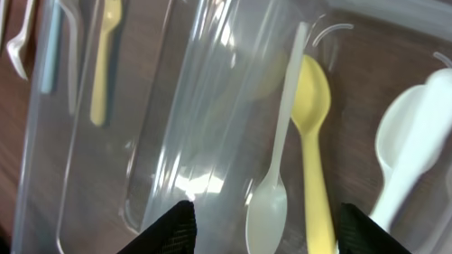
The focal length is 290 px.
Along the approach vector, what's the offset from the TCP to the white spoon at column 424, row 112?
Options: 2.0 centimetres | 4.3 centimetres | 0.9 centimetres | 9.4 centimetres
9.4 centimetres
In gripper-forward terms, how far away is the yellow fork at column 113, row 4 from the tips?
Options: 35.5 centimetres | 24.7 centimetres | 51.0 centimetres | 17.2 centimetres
24.7 centimetres
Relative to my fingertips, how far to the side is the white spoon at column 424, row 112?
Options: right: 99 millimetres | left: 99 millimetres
right: 99 millimetres
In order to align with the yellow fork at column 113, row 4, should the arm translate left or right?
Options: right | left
left
